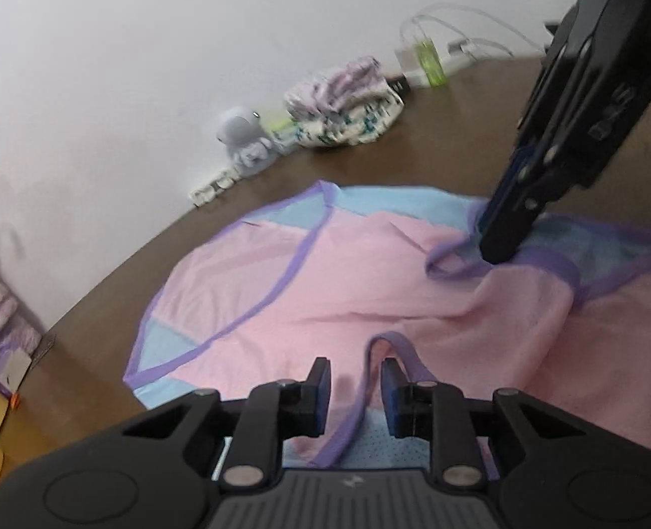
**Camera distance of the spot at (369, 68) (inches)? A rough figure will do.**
Around 20 inches.

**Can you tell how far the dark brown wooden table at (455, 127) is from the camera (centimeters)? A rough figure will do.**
Close to 43 centimeters.

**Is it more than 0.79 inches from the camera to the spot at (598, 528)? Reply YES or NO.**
YES

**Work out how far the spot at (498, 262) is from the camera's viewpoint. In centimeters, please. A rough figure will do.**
The depth is 20 centimeters.

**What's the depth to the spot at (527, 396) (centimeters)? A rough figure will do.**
I'd estimate 9 centimeters.

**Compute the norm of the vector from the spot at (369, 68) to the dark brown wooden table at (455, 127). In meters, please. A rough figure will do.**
Roughly 0.18 meters.

